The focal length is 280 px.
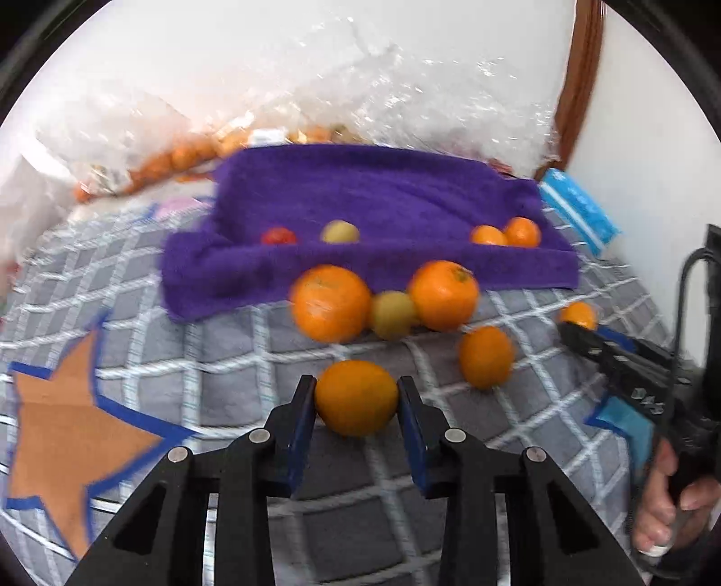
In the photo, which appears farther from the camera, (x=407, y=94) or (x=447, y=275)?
(x=407, y=94)

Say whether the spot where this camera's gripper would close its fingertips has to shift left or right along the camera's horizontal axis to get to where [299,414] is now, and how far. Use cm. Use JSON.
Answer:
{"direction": "left", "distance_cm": 1.8}

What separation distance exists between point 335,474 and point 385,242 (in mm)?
125

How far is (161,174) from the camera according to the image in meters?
0.263

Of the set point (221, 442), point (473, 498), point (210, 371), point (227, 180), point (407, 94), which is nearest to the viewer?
point (473, 498)

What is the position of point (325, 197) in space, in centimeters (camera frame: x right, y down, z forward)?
(-2.9, -11.0, 24.7)

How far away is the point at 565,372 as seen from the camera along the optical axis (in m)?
0.155

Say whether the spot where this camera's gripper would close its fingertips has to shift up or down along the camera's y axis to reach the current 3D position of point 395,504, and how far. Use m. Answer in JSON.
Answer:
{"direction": "down", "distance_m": 0.046}

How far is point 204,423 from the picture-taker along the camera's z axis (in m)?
0.108

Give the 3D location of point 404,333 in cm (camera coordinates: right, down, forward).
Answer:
(2.7, 1.1, 15.4)

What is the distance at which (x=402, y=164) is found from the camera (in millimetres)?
304

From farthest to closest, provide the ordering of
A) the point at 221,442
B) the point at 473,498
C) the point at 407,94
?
1. the point at 407,94
2. the point at 221,442
3. the point at 473,498

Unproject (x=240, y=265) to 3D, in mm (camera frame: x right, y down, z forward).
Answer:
(-61, -25, 136)

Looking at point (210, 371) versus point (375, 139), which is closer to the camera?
point (210, 371)

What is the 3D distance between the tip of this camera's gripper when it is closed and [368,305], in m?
0.042

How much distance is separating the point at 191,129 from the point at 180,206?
204 mm

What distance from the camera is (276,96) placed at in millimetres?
277

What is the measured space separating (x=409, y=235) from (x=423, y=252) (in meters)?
0.069

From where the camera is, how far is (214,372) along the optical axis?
0.127 meters

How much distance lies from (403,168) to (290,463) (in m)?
0.333

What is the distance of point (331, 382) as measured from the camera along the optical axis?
10.4 cm

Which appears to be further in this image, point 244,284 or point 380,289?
point 380,289

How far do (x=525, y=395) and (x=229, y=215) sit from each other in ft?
0.766

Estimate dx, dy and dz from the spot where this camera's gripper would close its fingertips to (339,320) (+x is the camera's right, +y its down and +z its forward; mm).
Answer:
(-8, -31, 6)

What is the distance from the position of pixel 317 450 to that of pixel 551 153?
0.614 metres

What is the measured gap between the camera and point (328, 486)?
10.0 cm

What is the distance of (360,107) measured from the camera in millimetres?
310
